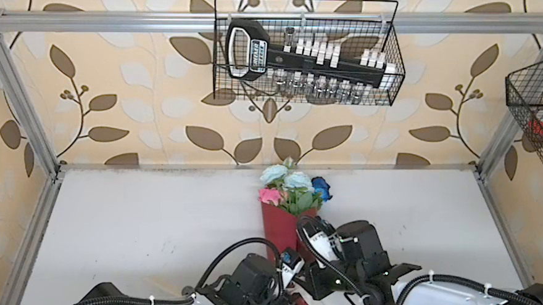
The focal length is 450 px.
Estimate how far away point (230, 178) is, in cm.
119.2
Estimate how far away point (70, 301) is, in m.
0.975
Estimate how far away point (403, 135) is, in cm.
118.4
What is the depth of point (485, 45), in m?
0.994
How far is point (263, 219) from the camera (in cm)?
108.7
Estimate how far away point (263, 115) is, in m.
1.141
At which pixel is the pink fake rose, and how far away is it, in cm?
(269, 196), 109.2 cm
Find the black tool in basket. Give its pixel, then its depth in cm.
(250, 56), 87.9 cm
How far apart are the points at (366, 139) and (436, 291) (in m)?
0.669
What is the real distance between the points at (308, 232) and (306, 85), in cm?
29.9
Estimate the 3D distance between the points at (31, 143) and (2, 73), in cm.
21.4
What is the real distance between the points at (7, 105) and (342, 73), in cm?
77.3
